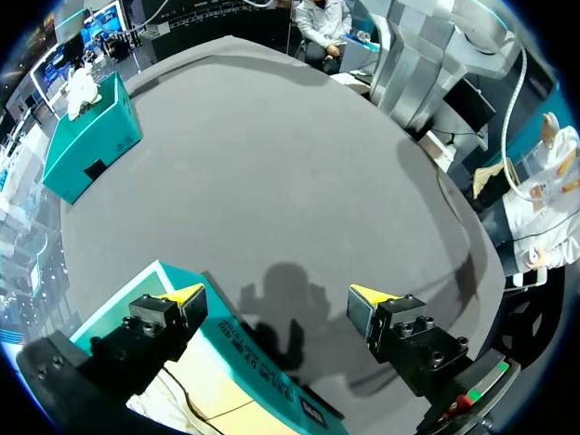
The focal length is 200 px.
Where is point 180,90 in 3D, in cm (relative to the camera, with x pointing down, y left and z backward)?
(-40.7, 34.7, -46.0)

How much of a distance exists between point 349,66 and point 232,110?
1.127 meters

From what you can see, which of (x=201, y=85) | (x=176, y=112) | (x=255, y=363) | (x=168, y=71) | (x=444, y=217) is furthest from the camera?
(x=168, y=71)

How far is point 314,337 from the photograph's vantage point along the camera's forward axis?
0.263m

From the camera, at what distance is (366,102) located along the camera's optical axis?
48.8 cm

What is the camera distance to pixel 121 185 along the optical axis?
0.326 meters

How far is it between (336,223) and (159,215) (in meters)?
0.329

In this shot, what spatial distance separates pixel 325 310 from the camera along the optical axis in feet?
0.921

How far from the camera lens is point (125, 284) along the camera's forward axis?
254 mm

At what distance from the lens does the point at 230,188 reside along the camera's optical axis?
34.5 centimetres

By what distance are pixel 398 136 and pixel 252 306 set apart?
530 millimetres

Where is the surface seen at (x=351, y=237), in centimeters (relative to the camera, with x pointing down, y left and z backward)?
(3.5, -10.7, -33.0)

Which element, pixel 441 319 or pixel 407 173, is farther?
pixel 407 173

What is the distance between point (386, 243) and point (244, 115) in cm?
41.8

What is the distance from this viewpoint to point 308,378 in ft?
0.769

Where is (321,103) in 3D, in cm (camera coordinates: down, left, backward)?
(-30.5, -8.4, -46.0)

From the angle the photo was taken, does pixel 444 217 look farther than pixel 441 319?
Yes

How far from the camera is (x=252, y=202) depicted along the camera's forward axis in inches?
13.30

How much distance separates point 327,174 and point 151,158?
0.398m

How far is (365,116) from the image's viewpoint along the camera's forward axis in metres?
0.459

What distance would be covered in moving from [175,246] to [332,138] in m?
0.391

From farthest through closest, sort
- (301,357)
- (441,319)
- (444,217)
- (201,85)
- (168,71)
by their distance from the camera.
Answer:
(168,71) → (201,85) → (444,217) → (441,319) → (301,357)
